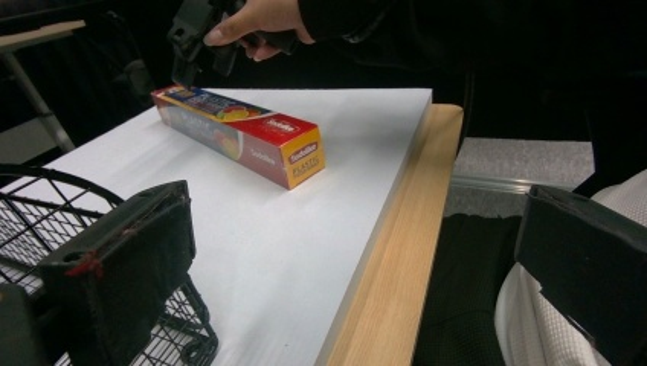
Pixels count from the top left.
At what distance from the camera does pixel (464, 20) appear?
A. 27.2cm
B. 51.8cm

A.

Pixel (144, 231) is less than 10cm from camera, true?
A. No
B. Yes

B.

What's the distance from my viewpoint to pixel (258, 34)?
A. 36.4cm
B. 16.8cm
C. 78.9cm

A.

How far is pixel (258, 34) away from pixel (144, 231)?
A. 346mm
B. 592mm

A.

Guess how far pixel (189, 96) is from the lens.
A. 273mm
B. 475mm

B.

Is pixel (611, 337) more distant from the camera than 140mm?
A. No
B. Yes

A.

